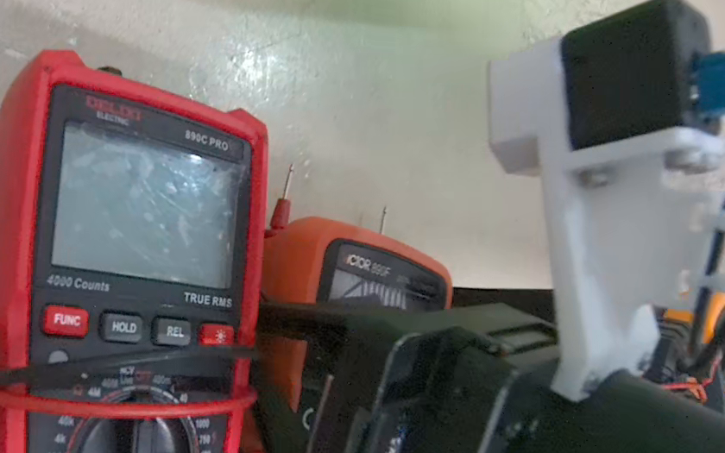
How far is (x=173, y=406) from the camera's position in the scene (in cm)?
14.0

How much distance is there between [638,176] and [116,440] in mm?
142

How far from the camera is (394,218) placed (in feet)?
0.975

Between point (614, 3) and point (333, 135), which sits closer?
point (333, 135)

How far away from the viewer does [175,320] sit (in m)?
0.154

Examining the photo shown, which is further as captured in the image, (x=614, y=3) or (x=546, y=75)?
(x=614, y=3)

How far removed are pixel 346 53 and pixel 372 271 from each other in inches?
4.23

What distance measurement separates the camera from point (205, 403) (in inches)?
5.85

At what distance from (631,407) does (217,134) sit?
12.8 cm

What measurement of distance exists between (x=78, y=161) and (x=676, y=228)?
0.144m

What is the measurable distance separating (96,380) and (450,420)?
0.091 metres

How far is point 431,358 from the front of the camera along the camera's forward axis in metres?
0.160

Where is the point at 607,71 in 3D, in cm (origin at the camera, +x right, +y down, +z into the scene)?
(5.3, -3.3, 15.8)

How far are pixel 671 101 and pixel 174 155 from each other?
11.9 centimetres

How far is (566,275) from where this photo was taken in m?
0.163

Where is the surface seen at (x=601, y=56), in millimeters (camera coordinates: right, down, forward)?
(52, -36, 159)

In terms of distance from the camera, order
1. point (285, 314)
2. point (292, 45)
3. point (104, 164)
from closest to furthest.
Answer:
1. point (104, 164)
2. point (285, 314)
3. point (292, 45)

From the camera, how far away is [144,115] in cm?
15.6

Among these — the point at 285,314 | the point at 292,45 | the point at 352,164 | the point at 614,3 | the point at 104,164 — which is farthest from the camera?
the point at 614,3

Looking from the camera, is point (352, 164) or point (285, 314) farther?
point (352, 164)

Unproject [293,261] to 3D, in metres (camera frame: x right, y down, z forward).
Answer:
(-0.025, 0.011, 0.201)

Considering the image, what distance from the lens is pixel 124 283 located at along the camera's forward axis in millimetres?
146

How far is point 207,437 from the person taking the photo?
0.520ft
